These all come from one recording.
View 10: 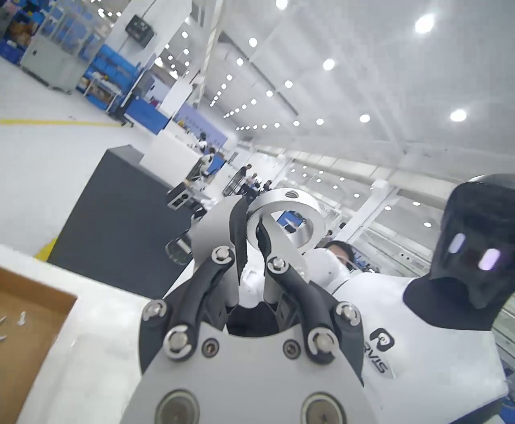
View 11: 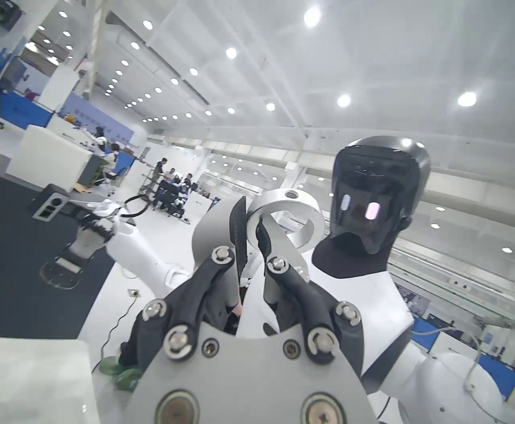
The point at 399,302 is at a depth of 33 centimeters.
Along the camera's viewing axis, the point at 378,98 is 358 centimeters out.
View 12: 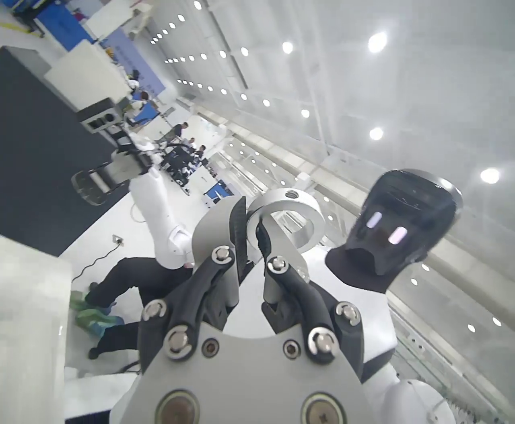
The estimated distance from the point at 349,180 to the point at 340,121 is 183 centimeters.
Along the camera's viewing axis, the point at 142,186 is 49 centimeters out.
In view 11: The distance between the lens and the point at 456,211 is 464 centimeters.
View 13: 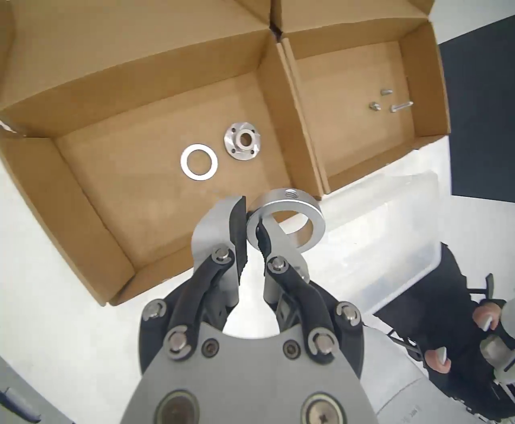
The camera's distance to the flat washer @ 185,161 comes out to 26 centimeters.
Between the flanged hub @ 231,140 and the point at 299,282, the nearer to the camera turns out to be the point at 299,282.
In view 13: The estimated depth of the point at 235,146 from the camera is 28 centimeters.
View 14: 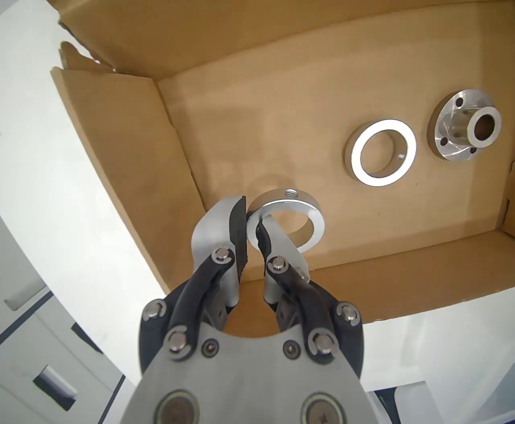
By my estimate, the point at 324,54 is 13 centimeters from the camera.
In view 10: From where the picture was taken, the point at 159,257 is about 127 centimeters away.
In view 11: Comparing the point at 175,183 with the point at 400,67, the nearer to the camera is the point at 400,67.
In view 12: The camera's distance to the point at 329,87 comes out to 399 centimeters.
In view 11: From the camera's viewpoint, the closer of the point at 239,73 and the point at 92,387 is the point at 92,387.
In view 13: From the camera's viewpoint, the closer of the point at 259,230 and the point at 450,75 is the point at 259,230.
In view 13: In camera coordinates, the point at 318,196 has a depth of 28 centimeters.
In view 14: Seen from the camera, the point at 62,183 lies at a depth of 19 centimeters.
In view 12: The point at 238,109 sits 703 centimeters from the camera.
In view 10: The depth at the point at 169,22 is 423 centimeters.
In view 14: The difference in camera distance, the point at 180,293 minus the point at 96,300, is -15 centimeters.
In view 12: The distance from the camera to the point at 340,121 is 442 centimeters.
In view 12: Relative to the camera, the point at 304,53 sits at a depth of 376 centimeters.
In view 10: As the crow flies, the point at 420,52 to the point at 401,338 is 429 centimeters.
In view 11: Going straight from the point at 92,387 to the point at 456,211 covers 715 centimeters.
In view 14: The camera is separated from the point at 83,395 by 41 centimeters.
